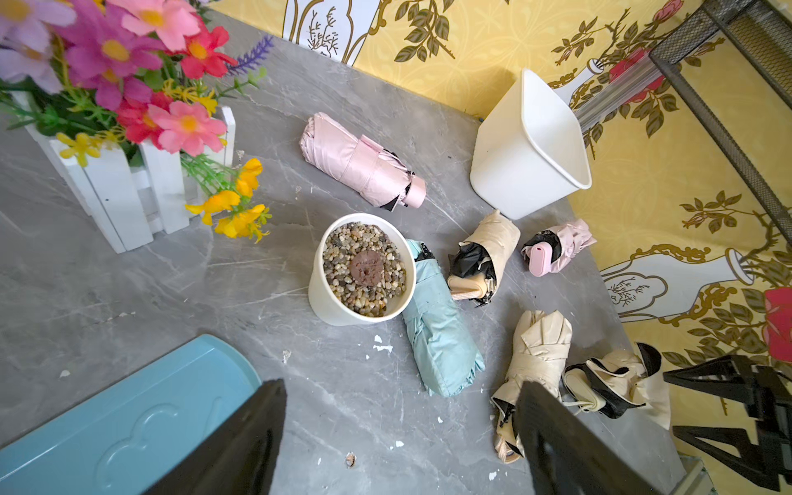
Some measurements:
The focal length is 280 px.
fingertips—the gravel pot at (345,315) distance?

about 0.128 m

After a 0.2 m push forward along its pointing axis, is the end effector still shy of the teal umbrella at (449,359)?

no

Distance from the jaw tips to the strapped beige umbrella at (543,332) along the approach axis?

about 0.213 m

To grab the teal umbrella at (449,359), do I steer left or right?

right

Should the end effector go left or right so it's aligned with the strapped beige umbrella at (543,332)?

right

